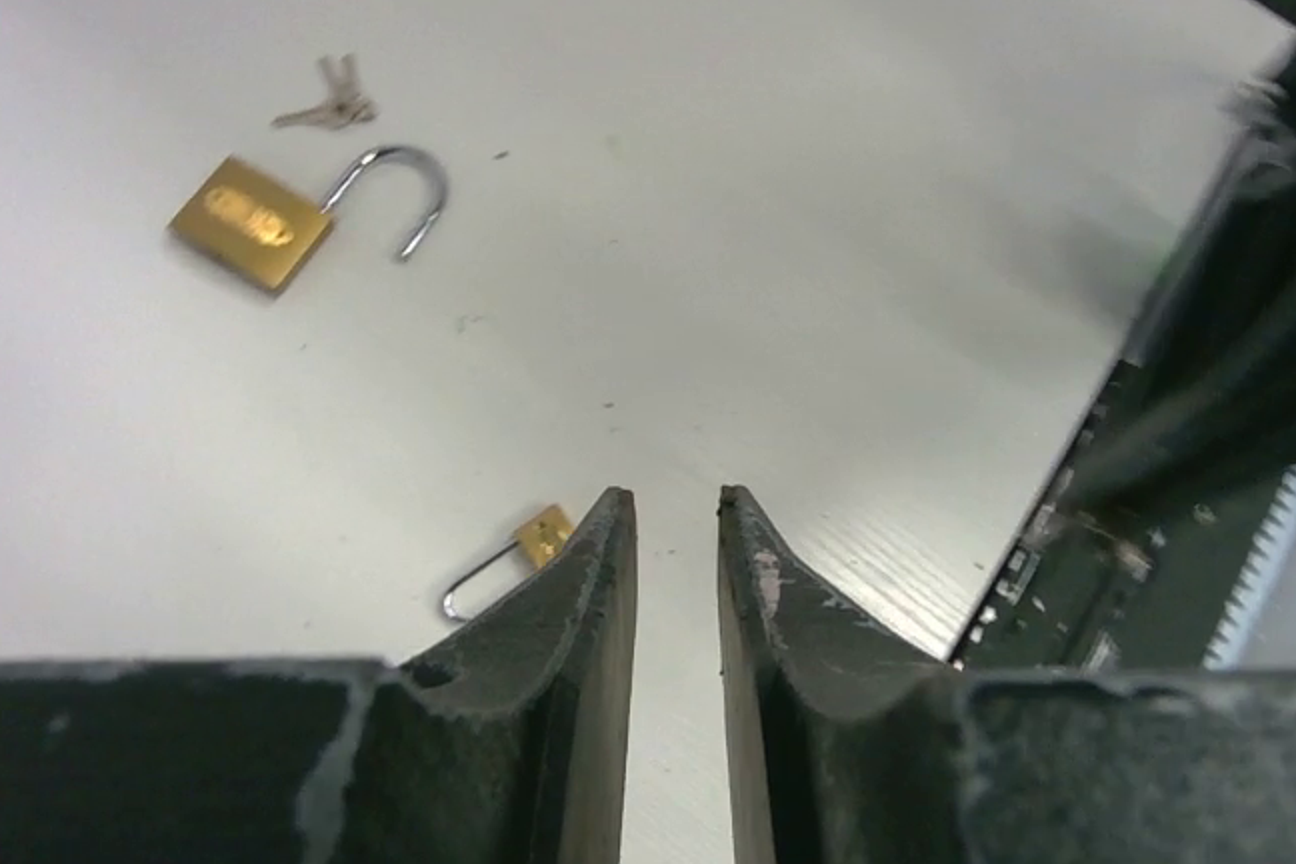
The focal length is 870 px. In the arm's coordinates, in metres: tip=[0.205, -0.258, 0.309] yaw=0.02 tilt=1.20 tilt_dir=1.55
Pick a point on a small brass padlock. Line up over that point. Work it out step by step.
Small brass padlock: at (247, 221)
Spot straight below the gripper: (627, 616)
Offset right in the image ≈ -0.201 m
Offset up in the image ≈ 0.197 m
Image right, in the arm's axes = (cos(yaw), sin(yaw)) = (cos(0.02), sin(0.02)) = (1.000, 0.020)
Image up, in the arm's axes = (-sin(yaw), cos(yaw)) = (-0.020, 1.000)
Move = offset right × image right + offset up × image up = -0.201 × (1.000, 0.020) + 0.197 × (-0.020, 1.000) = (-0.205, 0.193) m
New position = tip + move = (0.205, -0.258) + (-0.205, 0.193) = (0.000, -0.065) m
Distance to move = √((-0.205)² + 0.193²) = 0.282 m
Lined up to begin with (within 0.02 m)? 0.282 ≥ 0.02, so no
